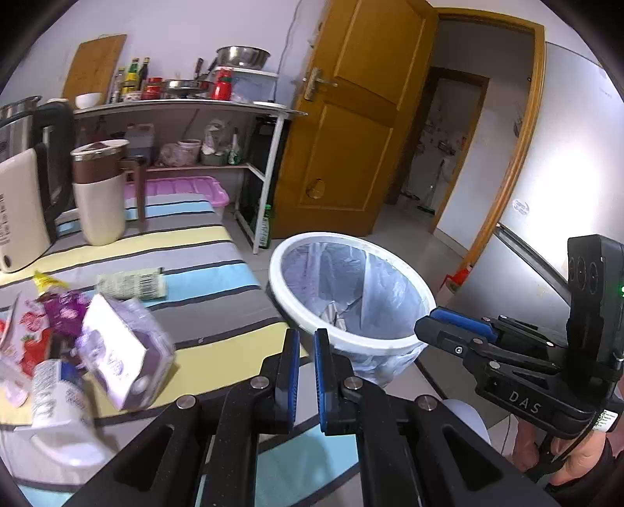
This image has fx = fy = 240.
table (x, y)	<218, 273>
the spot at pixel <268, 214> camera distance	115.8cm
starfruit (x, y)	no starfruit visible
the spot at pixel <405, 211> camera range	288.7cm
